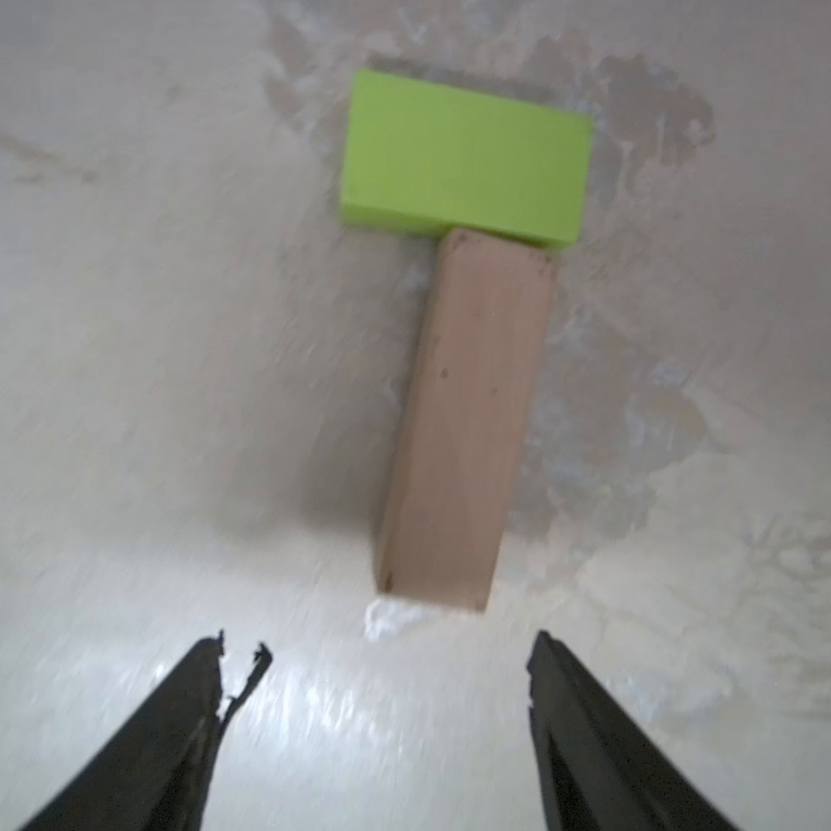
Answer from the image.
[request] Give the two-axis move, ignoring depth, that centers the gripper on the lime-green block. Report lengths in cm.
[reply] Just 1.7 centimetres to the right and 8.9 centimetres up.
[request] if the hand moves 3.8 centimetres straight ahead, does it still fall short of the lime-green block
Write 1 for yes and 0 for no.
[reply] 1
